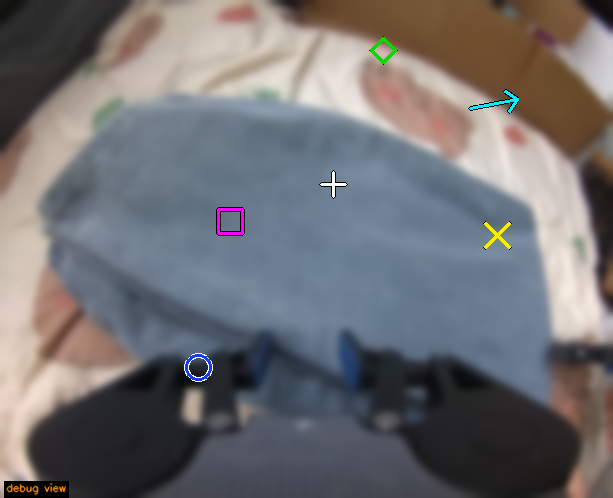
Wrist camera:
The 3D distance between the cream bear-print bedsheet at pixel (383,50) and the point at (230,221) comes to 478 mm.
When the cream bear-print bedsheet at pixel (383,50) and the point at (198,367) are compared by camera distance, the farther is the cream bear-print bedsheet at pixel (383,50).
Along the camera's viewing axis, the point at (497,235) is 266 mm out.
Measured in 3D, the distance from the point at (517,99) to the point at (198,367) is 715 mm.
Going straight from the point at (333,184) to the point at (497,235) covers 200 mm.
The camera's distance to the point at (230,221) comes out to 194 mm.
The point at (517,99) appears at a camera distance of 400 mm.
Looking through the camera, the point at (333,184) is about 234 mm away.
